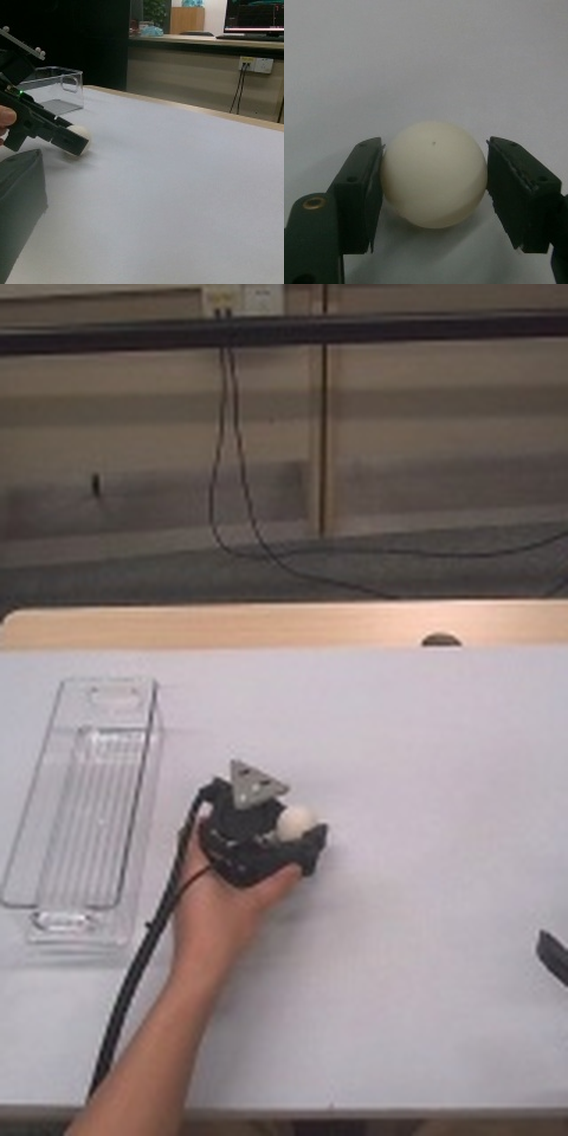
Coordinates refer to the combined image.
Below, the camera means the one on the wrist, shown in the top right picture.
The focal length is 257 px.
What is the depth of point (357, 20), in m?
0.18
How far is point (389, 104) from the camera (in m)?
0.14
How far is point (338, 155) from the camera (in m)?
0.12
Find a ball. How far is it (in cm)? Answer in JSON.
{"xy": [433, 174], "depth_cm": 6.7}
